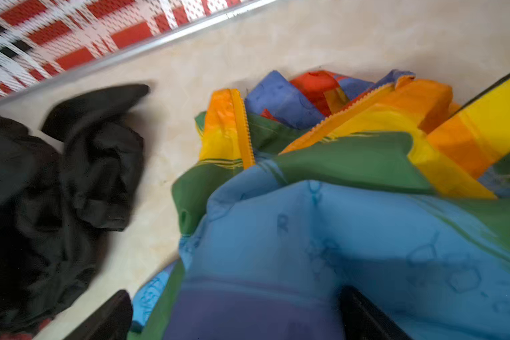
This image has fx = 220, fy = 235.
Say whether the black garment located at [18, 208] is less than 13 centimeters from the pincer tips.
[A] Yes [B] No
Answer: [B] No
